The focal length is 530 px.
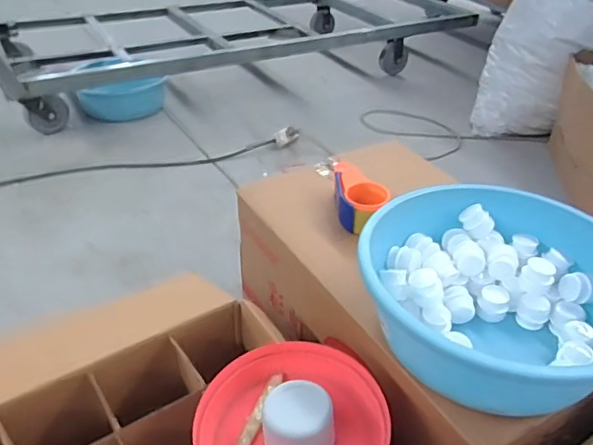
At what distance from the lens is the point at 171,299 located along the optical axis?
90.2 centimetres

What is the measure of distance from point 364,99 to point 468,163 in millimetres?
639

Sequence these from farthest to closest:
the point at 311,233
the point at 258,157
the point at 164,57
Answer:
the point at 164,57 → the point at 258,157 → the point at 311,233

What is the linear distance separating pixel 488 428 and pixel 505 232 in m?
0.303

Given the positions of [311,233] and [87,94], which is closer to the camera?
[311,233]

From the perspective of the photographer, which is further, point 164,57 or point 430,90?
point 430,90

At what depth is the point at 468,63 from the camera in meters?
2.319

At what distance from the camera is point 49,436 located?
76.5 cm

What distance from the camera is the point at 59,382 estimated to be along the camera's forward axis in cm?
72.4

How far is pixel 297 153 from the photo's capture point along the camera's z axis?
1.798 m

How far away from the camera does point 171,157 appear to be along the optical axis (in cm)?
173.8

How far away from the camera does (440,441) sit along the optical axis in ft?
2.108

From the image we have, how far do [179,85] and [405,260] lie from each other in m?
1.573

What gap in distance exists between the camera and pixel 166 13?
237.0cm

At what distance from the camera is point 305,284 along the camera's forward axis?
2.861 ft

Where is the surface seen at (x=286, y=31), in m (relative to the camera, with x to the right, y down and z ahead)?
(-0.039, -0.799, 2.228)

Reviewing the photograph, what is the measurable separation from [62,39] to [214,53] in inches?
26.58

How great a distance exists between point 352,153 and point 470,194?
0.453 metres

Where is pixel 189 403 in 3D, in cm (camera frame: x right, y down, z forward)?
(-13.8, 23.4, 68.5)

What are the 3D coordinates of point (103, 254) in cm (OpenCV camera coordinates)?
(-48.4, 8.0, 134.9)

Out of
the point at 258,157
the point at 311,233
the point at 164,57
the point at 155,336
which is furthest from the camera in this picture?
the point at 164,57

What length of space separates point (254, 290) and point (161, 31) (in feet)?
5.288

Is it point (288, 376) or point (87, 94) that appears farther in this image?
point (87, 94)
